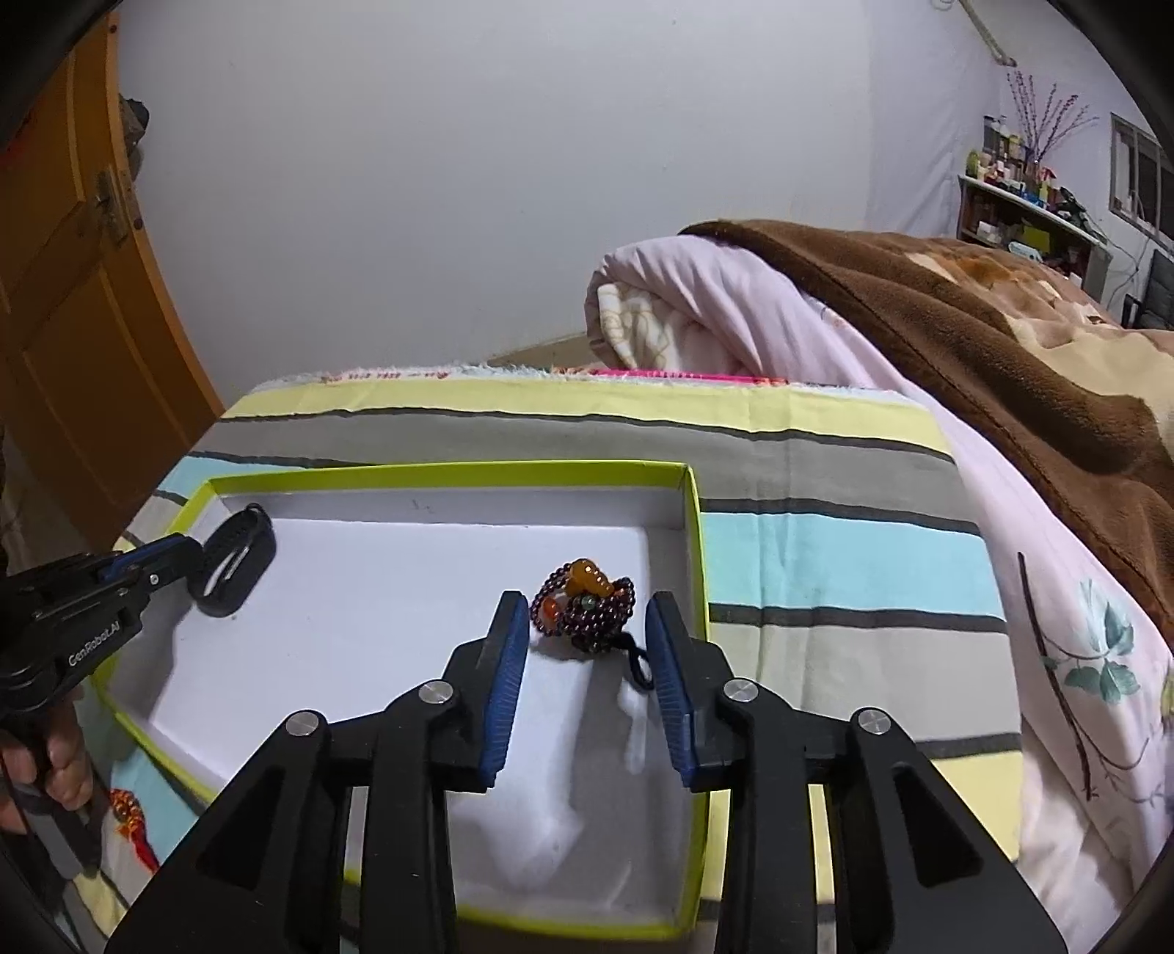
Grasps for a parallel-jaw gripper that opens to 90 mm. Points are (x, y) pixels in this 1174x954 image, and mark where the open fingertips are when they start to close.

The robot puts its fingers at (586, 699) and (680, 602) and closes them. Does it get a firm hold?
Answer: No

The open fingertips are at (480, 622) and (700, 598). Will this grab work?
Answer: No

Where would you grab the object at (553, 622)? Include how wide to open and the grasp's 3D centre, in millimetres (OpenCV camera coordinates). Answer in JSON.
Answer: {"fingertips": [[538, 658], [630, 569]], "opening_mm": 46, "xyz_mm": [1, 41, 151]}

